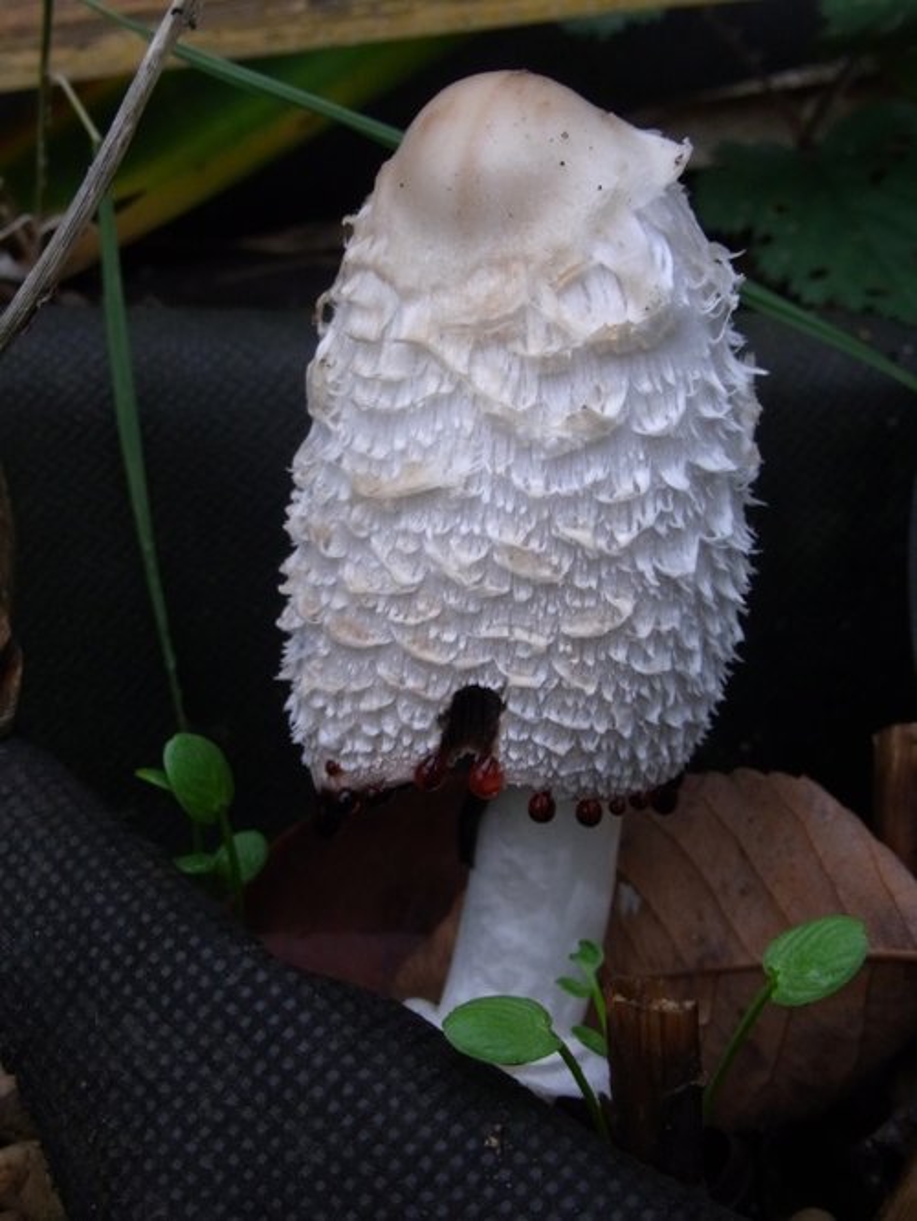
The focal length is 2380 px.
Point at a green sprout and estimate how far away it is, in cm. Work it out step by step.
Pixel: (796, 978)
Edges: (705, 1117), (853, 917)
Span in the image = sqrt((853 - 705)^2 + (1117 - 917)^2) = 249 px
Physical span: about 2.8 cm
Depth = focal length * physical span / span in the image = 2380 * 2.8 / 249 = 26.8 cm
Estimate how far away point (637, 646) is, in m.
0.28
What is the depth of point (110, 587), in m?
0.40
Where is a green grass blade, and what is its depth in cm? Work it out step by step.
Pixel: (132, 442)
Edges: (103, 200), (180, 725)
Span in the image = sqrt((180 - 103)^2 + (725 - 200)^2) = 531 px
Physical span: about 8.1 cm
Depth = focal length * physical span / span in the image = 2380 * 8.1 / 531 = 36.3 cm
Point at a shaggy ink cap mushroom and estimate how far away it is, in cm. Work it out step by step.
Pixel: (525, 497)
Edges: (510, 989), (532, 79)
Span in the image = sqrt((532 - 510)^2 + (989 - 79)^2) = 910 px
Physical span: about 10.7 cm
Depth = focal length * physical span / span in the image = 2380 * 10.7 / 910 = 28.0 cm
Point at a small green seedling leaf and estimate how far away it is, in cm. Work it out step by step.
Pixel: (501, 1029)
Edges: (442, 1023), (560, 1040)
Span in the image = sqrt((560 - 442)^2 + (1040 - 1023)^2) = 119 px
Physical span: about 1.3 cm
Depth = focal length * physical span / span in the image = 2380 * 1.3 / 119 = 26.0 cm
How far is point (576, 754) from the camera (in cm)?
28.9
